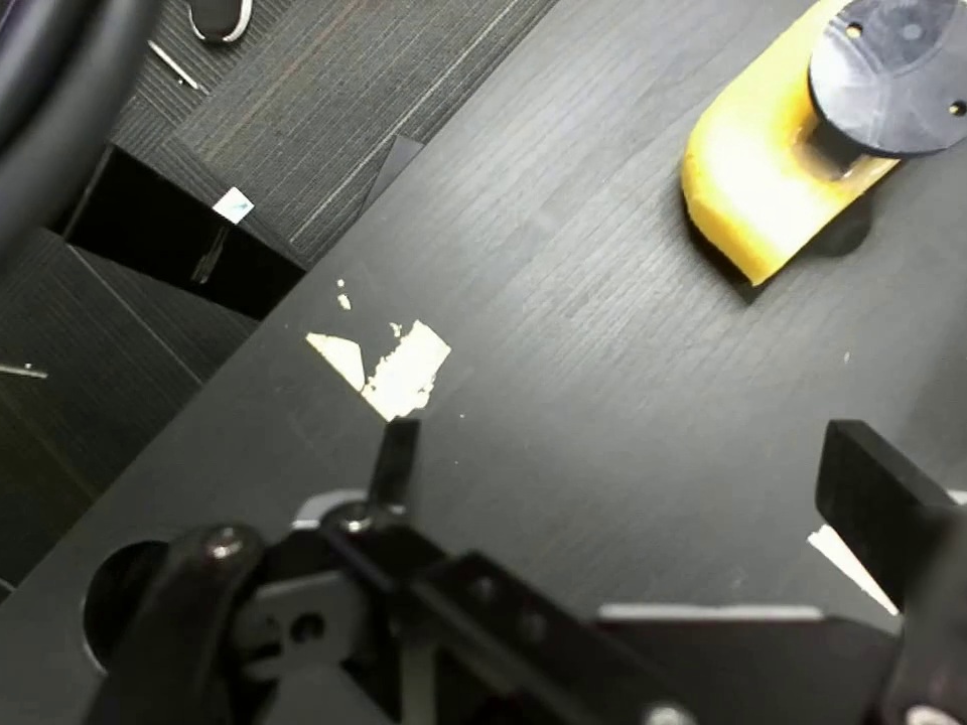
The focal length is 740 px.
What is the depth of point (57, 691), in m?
0.38
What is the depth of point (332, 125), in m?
1.28
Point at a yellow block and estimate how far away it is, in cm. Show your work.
Location: (768, 192)
Endpoints: (737, 76), (851, 202)
Size in the image = √((851 - 737)² + (202 - 76)²) = 170 px
Physical size ≈ 7.8 cm
Distance = focal length × physical size / size in the image = 740 × 7.8 / 170 = 34.0 cm
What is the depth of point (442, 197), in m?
0.39
